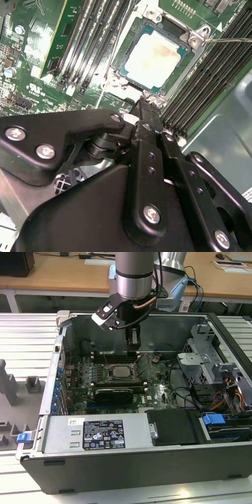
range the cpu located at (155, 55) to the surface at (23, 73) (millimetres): 136
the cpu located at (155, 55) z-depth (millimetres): 193
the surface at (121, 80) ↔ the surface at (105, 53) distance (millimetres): 29
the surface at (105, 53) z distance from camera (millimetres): 200
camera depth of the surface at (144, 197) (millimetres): 67
